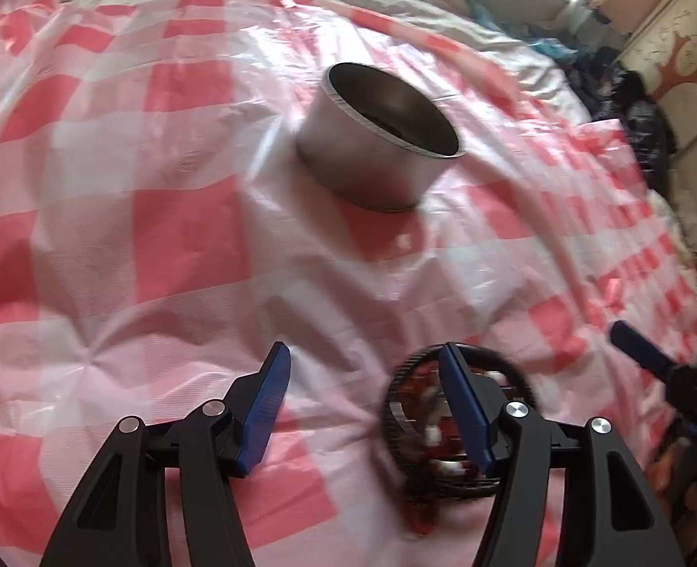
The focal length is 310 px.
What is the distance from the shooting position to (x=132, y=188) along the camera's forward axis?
0.114m

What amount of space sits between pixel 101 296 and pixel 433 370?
15.5cm

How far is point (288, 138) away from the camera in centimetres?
17.2

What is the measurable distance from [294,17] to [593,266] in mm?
450

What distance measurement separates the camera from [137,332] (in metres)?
0.106

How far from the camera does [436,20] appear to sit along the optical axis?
1.514ft

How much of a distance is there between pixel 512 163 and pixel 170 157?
273mm

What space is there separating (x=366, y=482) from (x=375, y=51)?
39.1 cm

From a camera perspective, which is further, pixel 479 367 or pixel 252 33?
pixel 252 33

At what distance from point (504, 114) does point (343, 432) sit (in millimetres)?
477

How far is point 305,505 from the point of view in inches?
3.64

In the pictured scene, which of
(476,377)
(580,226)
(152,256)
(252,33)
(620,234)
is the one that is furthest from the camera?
(620,234)

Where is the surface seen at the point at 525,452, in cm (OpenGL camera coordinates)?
(4.1, -4.1, -5.6)

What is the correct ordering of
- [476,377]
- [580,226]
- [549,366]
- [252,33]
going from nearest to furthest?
1. [476,377]
2. [549,366]
3. [252,33]
4. [580,226]

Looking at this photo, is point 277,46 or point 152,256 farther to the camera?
point 277,46

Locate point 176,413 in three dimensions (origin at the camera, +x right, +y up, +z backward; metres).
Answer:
(-0.066, -0.050, -0.097)

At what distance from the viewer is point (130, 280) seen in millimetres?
110

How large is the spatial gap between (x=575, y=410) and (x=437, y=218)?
17.4cm

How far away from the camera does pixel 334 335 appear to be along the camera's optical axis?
136mm

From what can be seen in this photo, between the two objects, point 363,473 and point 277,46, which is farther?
point 277,46

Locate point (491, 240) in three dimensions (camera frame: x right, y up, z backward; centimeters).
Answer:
(10.3, 3.0, -20.2)

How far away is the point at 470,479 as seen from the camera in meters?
0.100

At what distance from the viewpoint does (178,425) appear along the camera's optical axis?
0.074 m
